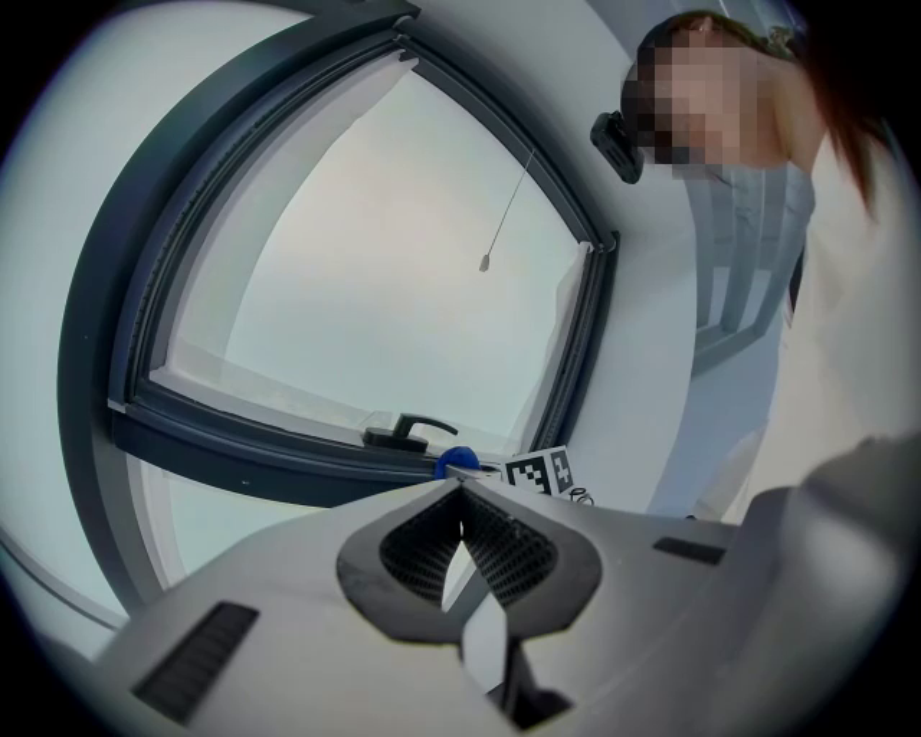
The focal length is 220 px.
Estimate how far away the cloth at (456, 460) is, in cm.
37.9
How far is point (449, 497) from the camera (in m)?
0.09
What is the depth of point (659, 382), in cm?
41.2
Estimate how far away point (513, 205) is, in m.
0.44
